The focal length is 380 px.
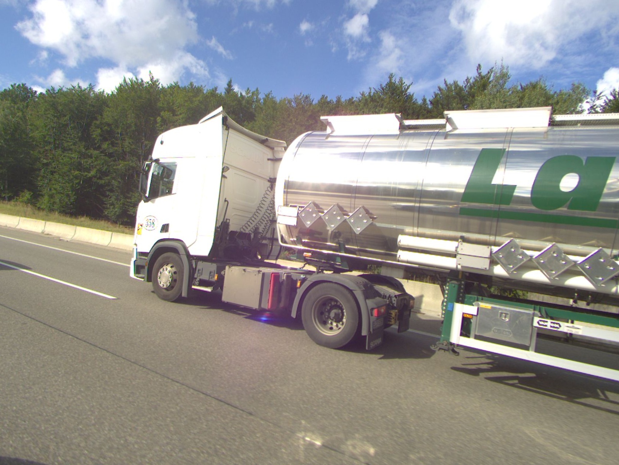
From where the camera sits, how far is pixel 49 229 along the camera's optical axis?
22.8 metres

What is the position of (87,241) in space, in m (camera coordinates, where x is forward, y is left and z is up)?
(20.45, 12.27, -0.50)

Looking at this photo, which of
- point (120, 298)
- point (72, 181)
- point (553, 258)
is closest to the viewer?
point (553, 258)

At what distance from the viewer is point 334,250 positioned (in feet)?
21.5

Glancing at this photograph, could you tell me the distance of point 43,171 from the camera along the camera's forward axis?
61514 millimetres

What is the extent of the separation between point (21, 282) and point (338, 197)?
667 centimetres

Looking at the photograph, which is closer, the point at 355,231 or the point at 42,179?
the point at 355,231

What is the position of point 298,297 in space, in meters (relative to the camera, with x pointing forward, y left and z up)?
(6.36, 0.19, -1.04)

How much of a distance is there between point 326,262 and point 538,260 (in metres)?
3.36

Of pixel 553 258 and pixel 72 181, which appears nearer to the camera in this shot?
pixel 553 258

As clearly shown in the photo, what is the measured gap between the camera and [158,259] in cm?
783

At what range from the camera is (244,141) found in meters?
7.09

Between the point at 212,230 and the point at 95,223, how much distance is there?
187ft

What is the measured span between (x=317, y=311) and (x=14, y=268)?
7.83 m

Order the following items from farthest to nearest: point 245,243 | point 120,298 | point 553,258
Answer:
point 120,298 > point 245,243 > point 553,258

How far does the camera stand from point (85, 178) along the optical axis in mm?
57274

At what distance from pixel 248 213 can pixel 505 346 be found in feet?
16.0

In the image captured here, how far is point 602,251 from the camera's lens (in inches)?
182

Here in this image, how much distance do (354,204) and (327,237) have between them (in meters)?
0.81

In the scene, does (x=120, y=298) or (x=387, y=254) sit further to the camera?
(x=120, y=298)

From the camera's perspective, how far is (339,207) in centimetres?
612

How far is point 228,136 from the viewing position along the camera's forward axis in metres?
7.33

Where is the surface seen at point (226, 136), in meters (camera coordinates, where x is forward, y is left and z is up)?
(7.39, 1.63, 1.80)
